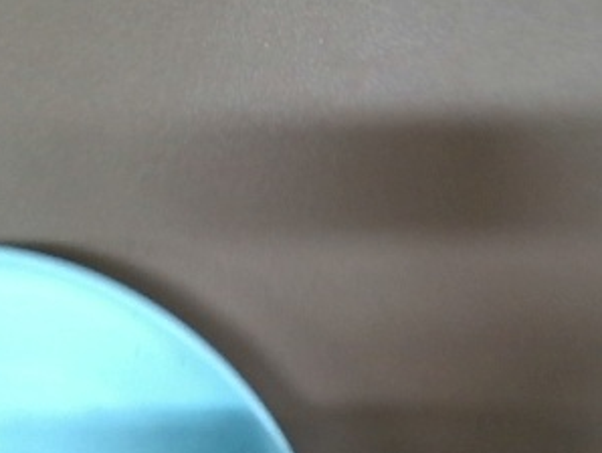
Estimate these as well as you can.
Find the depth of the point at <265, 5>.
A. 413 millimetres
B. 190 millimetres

B.

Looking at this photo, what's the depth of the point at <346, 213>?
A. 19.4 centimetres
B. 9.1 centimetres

A.

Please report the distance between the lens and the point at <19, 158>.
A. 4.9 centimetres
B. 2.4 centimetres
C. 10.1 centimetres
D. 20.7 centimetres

D.

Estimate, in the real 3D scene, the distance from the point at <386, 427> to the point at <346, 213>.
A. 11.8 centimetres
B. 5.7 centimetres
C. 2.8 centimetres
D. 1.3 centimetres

B.

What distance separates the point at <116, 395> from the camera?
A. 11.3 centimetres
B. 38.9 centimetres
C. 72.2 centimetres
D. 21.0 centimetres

D.

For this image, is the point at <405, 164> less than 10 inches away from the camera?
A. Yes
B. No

A.

